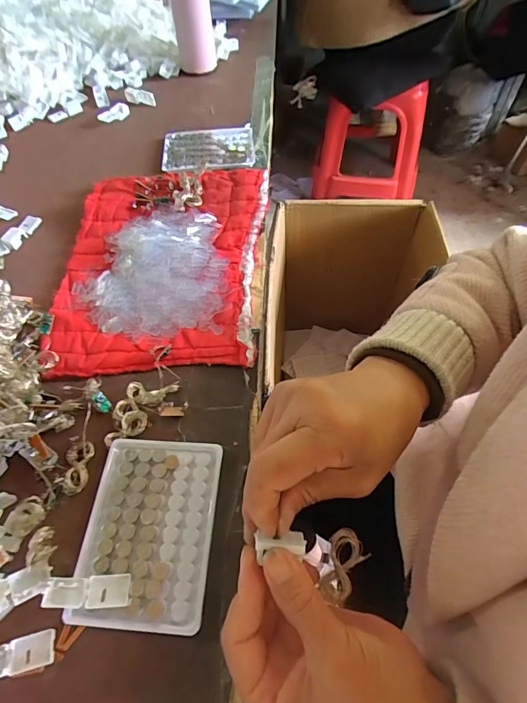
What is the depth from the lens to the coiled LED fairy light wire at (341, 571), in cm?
23.7
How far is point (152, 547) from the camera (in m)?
0.29
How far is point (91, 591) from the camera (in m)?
0.27
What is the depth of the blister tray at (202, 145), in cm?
57.3
